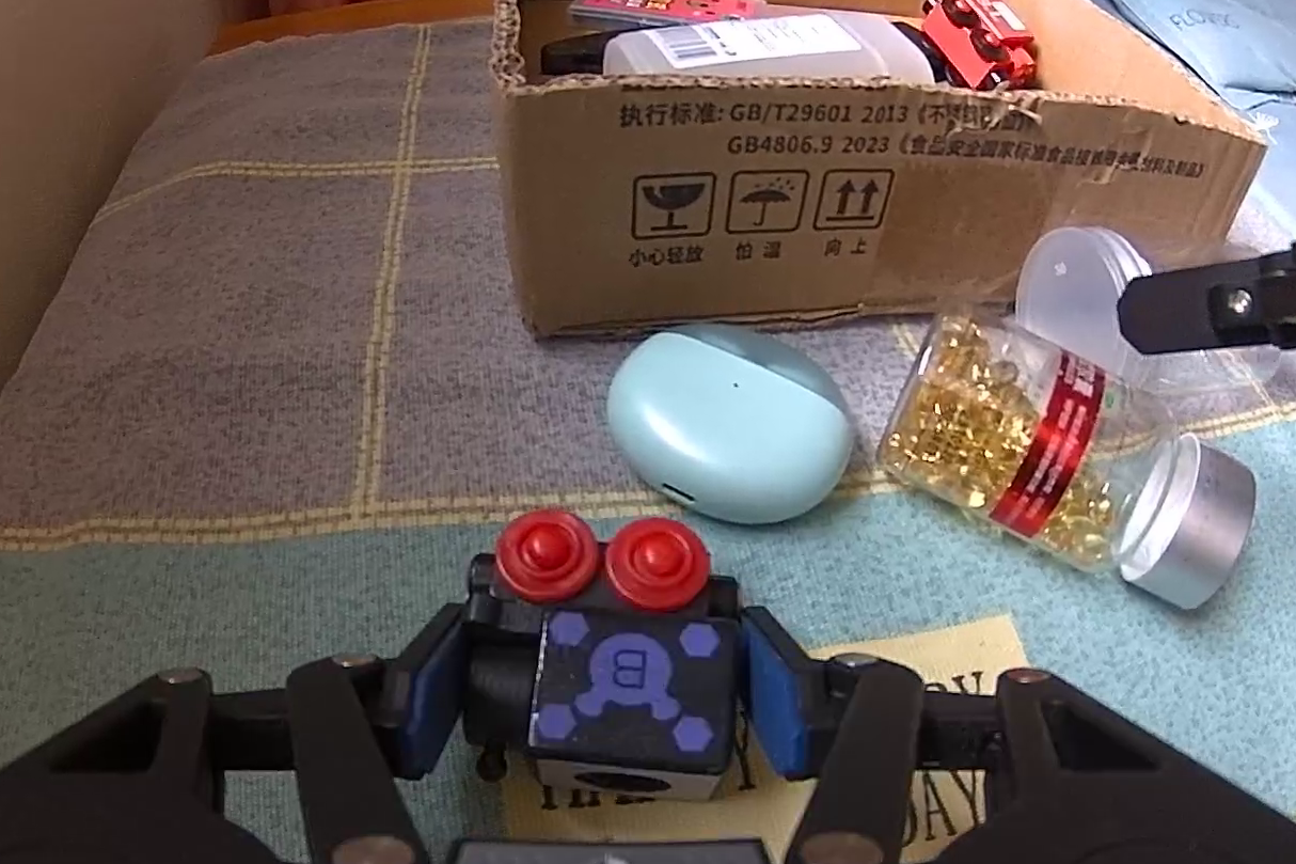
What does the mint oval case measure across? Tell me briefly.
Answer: About 59 millimeters across.
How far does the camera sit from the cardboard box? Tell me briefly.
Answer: 188 millimeters or so.
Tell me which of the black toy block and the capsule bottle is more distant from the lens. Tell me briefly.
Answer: The capsule bottle, by depth.
